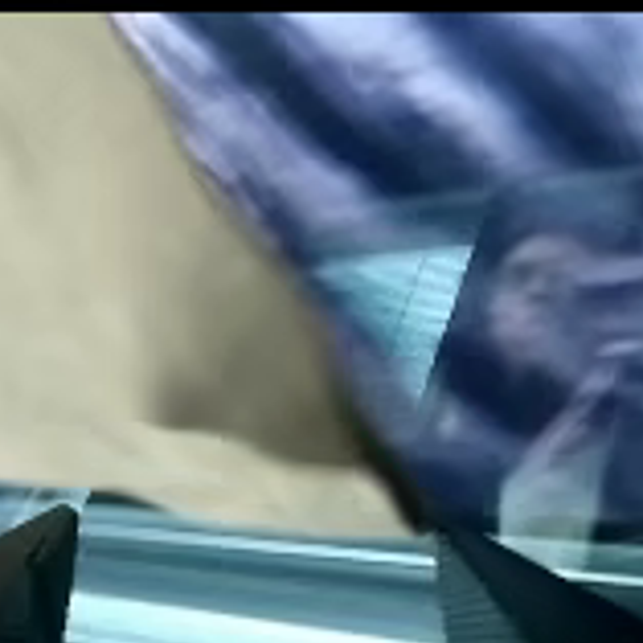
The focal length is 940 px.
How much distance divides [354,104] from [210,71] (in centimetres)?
2.0

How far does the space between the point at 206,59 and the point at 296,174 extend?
2.1cm

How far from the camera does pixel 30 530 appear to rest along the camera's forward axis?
141 millimetres

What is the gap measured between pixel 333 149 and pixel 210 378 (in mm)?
64

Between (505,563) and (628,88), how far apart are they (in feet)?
0.23

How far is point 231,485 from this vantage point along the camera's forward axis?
21.0 cm

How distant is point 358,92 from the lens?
0.411ft

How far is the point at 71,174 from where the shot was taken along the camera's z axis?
151mm

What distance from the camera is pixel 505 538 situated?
0.19 metres

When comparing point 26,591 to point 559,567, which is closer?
point 26,591

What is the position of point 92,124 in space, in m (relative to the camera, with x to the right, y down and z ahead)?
(-0.034, -0.030, 0.142)

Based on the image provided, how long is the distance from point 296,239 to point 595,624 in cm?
7.0

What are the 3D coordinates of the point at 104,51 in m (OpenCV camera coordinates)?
(-0.030, -0.037, 0.131)

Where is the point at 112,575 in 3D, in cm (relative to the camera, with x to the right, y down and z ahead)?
(-6.3, 7.7, 27.4)

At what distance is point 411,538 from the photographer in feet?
0.67

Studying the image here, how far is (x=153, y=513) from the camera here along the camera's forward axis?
235 millimetres

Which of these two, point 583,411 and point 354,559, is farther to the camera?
point 354,559

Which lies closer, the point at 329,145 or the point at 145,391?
the point at 329,145

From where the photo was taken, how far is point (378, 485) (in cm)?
19.2

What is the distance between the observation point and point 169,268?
0.16 meters

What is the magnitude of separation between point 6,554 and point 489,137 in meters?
0.09
